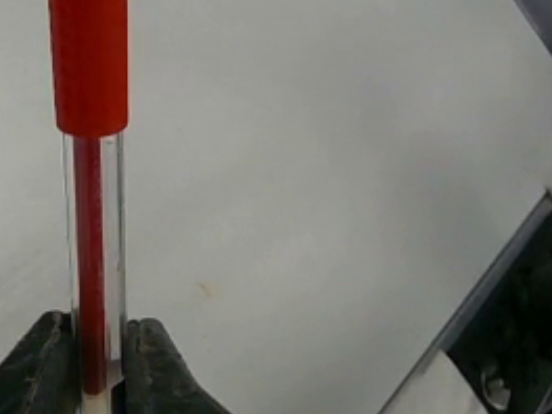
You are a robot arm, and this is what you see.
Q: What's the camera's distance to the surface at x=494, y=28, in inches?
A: 27.9
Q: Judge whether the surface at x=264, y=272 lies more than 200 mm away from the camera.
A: yes
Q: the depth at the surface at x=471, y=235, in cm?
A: 59.1
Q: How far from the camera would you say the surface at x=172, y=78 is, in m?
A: 0.460
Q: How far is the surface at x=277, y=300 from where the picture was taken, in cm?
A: 45.5
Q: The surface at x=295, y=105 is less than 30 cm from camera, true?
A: no
